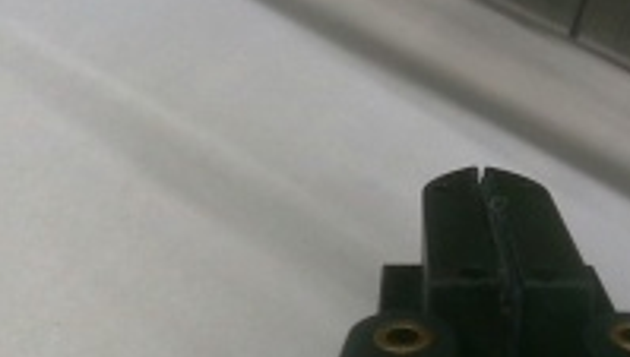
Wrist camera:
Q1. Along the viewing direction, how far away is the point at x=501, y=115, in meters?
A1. 0.200

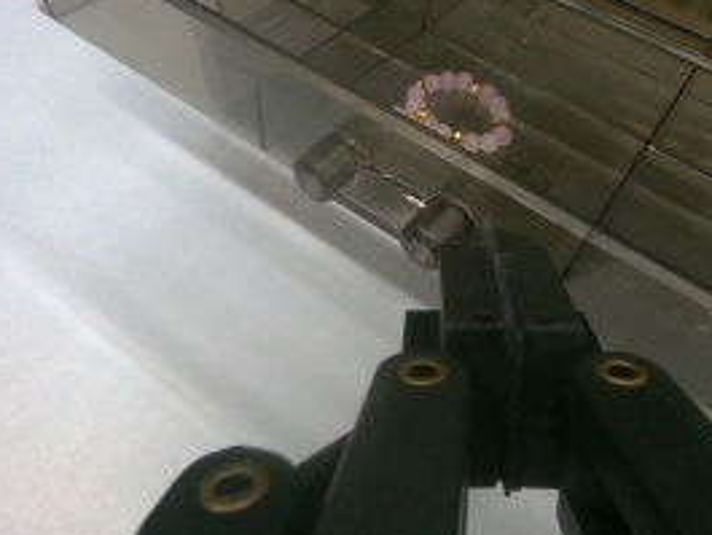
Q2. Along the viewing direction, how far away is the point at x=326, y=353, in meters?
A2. 0.187

